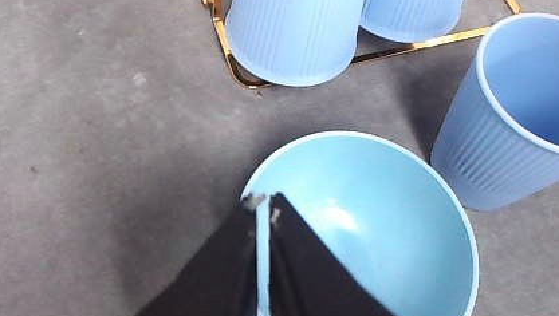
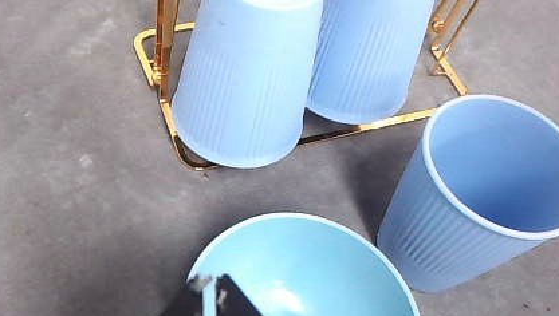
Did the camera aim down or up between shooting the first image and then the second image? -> up
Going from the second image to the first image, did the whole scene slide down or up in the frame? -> up
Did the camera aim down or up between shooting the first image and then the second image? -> up
